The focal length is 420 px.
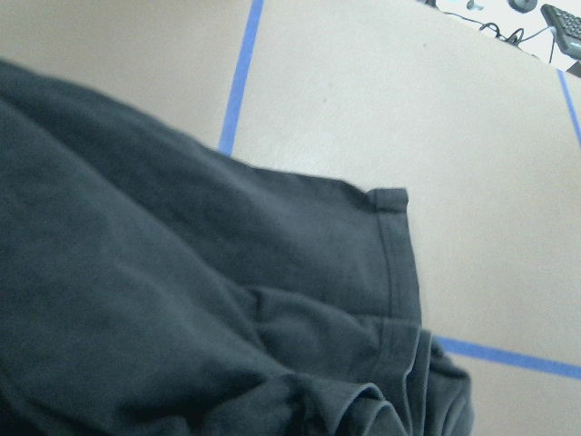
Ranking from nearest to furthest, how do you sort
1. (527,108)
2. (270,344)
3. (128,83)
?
(270,344)
(128,83)
(527,108)

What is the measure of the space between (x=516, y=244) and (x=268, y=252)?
239mm

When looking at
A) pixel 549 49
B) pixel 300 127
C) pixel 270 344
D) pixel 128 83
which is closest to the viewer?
pixel 270 344

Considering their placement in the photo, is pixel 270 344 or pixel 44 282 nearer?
pixel 44 282

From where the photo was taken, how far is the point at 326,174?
0.324m

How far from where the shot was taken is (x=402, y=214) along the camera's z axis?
0.320 m

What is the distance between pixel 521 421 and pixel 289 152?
0.249m

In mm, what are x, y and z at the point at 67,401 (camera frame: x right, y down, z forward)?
(-99, 82, 185)

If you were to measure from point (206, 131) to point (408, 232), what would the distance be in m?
0.165

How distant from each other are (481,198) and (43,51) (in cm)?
36.3

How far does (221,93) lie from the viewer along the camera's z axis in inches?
12.60

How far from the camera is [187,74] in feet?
1.037

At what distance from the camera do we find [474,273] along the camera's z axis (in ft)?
1.090

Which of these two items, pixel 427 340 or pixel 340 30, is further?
pixel 340 30

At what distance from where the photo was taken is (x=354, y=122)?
36.2 cm

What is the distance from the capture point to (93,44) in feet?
0.970

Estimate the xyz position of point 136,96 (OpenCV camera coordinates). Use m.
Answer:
(-0.107, -0.083, 0.290)

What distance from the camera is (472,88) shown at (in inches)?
18.00

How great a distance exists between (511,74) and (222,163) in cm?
40.7

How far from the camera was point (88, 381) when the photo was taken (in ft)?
0.618

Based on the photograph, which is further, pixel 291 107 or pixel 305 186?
pixel 291 107

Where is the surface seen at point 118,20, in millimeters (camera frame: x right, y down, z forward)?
(-130, -147, 314)

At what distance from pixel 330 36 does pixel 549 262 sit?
288 mm
